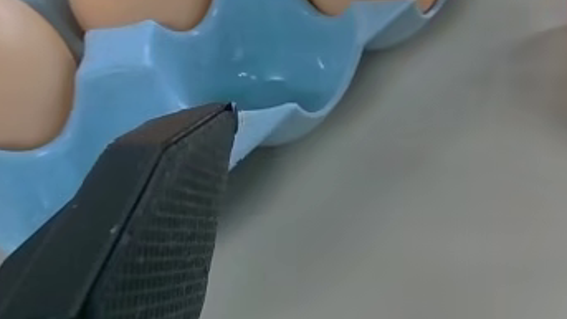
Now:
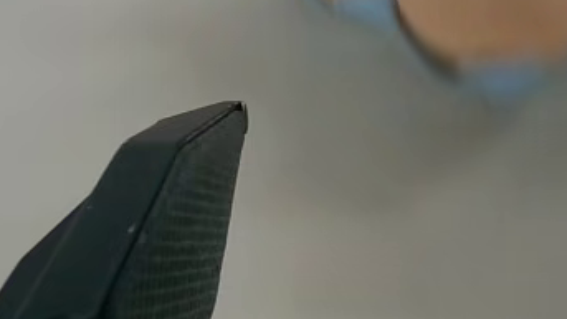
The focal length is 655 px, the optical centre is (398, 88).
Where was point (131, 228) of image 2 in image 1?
on the gripper
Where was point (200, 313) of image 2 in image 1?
on the gripper
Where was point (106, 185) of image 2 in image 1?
on the gripper
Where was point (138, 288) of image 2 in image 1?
on the gripper
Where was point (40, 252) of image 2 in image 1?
on the gripper
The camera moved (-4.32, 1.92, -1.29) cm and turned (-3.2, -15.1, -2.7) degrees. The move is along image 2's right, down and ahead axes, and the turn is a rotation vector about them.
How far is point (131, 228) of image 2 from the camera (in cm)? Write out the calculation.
Match in image 1: it moves with the camera, so can't triangulate
Depth by eye ≈ 6.3 cm
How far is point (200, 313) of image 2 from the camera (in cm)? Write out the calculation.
Match in image 1: it moves with the camera, so can't triangulate
Depth by eye ≈ 8.0 cm
